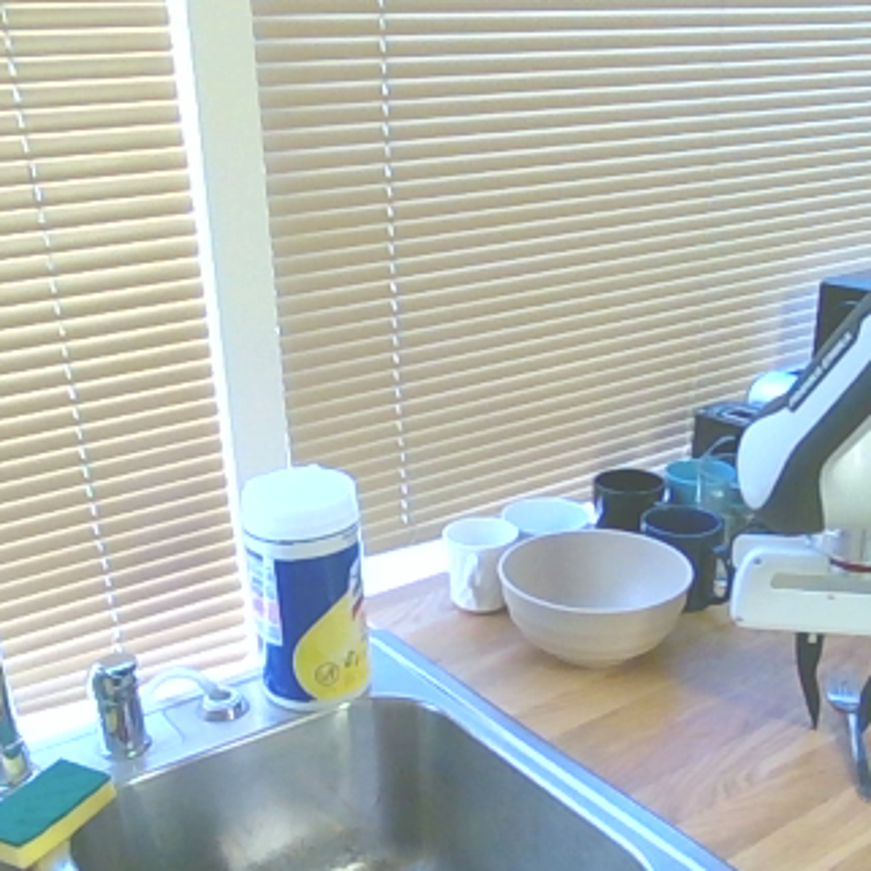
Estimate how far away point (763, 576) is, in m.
0.898
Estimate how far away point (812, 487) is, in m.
0.723
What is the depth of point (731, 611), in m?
0.918
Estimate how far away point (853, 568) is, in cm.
86.2
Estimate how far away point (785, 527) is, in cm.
75.0
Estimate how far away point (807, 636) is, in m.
0.913
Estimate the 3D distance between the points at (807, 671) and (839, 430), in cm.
32.8
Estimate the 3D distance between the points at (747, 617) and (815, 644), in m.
0.062
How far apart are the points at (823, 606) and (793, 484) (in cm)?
21.7
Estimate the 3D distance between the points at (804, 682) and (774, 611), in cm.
7.5
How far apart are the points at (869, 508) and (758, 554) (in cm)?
16.2
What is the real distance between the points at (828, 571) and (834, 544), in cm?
3.6
